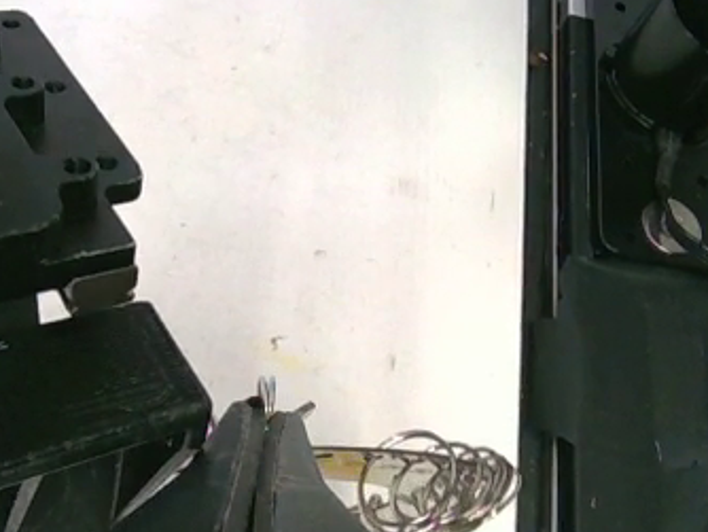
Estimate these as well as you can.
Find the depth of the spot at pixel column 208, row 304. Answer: 13.5 inches
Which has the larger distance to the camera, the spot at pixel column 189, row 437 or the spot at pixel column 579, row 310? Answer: the spot at pixel column 579, row 310
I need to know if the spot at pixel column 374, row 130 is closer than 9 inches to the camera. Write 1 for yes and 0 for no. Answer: 0
